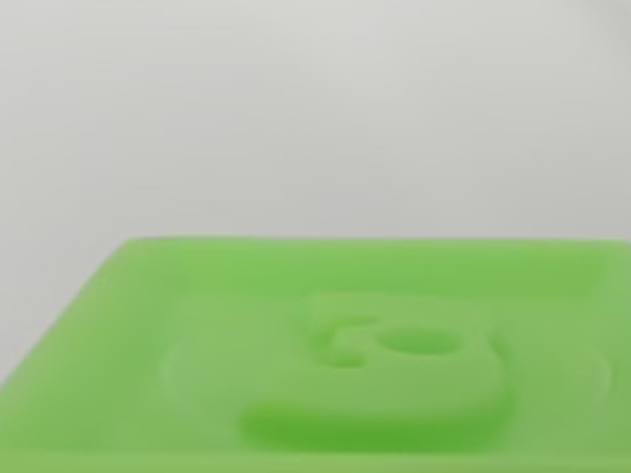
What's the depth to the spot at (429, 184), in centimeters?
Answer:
Somewhere near 25.1 centimeters.
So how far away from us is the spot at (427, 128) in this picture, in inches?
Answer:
Estimated at 9.8 inches.
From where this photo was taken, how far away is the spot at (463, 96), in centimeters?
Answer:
Around 24.6 centimeters.
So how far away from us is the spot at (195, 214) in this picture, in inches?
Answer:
Depth: 10.1 inches.
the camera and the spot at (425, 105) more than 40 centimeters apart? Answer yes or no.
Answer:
no
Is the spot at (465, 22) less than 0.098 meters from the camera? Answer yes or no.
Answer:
no
